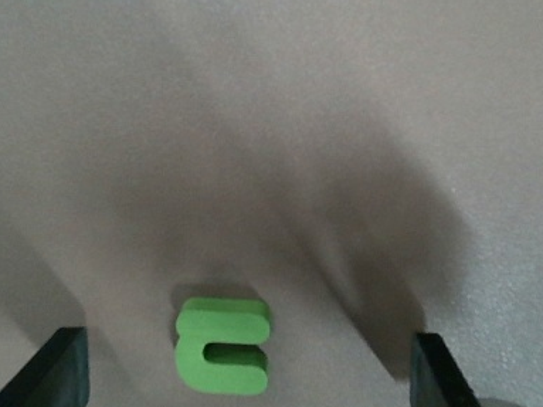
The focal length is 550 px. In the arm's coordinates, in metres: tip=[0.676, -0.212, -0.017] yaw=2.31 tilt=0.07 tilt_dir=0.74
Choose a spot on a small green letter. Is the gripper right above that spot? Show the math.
Small green letter: at (221, 329)
Going straight down, the gripper lands at: (250, 358)
Error right in the image ≈ -0.005 m
Error up in the image ≈ 0.020 m
Image right, in the arm's axes = (cos(yaw), sin(yaw)) = (cos(2.31), sin(2.31)) = (-0.674, 0.739)
Image up, in the arm's axes = (-sin(yaw), cos(yaw)) = (-0.739, -0.674)
Move = error right × image right + error up × image up = -0.005 × (-0.674, 0.739) + 0.020 × (-0.739, -0.674) = (-0.011, -0.017) m
Target = tip + move = (0.676, -0.212) + (-0.011, -0.017) = (0.665, -0.229) m
Distance to move = √((-0.011)² + (-0.017)²) = 0.02025 m
Lined up (within 0.02 m)? 0.02025 ≥ 0.02, so no
